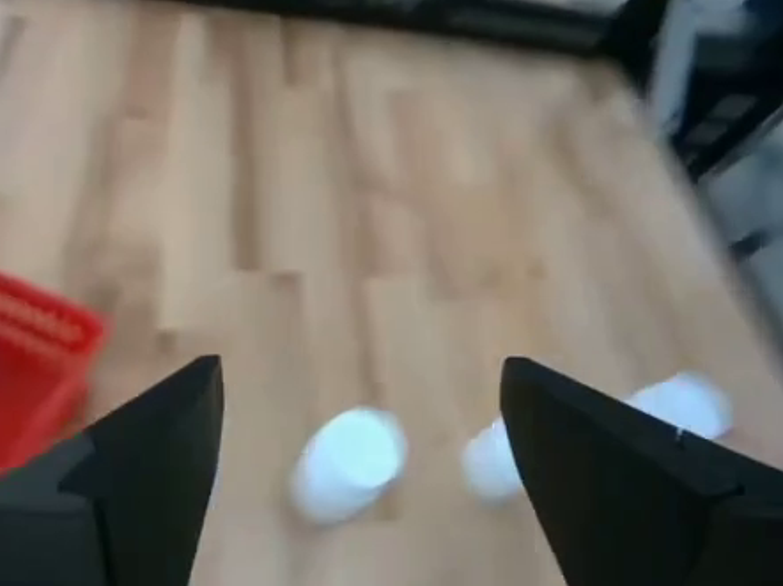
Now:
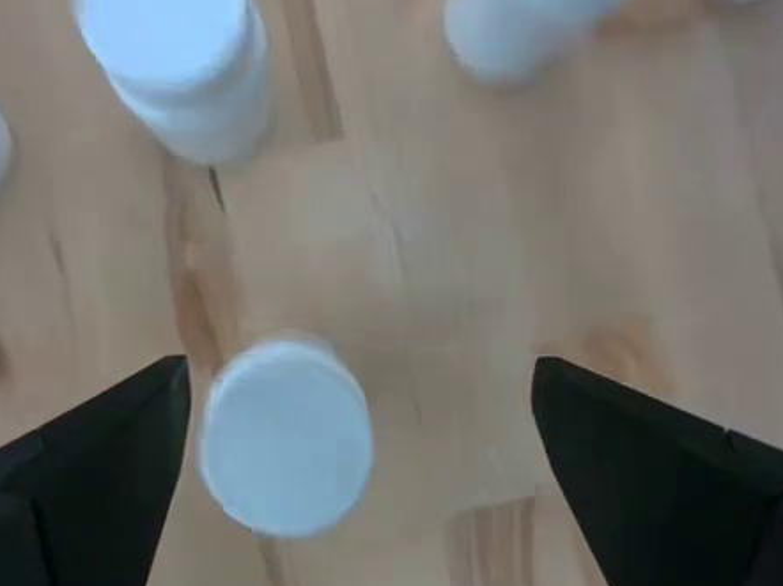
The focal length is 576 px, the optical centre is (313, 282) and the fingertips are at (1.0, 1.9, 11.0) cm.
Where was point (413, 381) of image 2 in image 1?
out of view
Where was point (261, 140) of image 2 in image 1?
[351, 517]
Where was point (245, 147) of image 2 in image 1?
[343, 519]
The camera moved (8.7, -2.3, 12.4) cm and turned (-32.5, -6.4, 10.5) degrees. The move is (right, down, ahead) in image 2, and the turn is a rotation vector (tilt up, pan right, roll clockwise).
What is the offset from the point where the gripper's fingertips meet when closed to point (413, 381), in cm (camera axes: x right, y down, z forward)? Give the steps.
In image 1: out of view, so can't triangulate
Estimated depth: about 18.9 cm
Right of the camera = (x - centre x) * depth / focal length = (413 - 313) * 18.9 / 576 = 3.3 cm
Down from the camera = (y - centre y) * depth / focal length = (381 - 282) * 18.9 / 576 = 3.2 cm
From the fingertips = (right, down, depth) - fingertips = (3.3, 3.2, 18.9) - (1.0, 1.9, 11.0) = (2.3, 1.3, 7.9) cm
Would the fingertips close on that exact spot? no
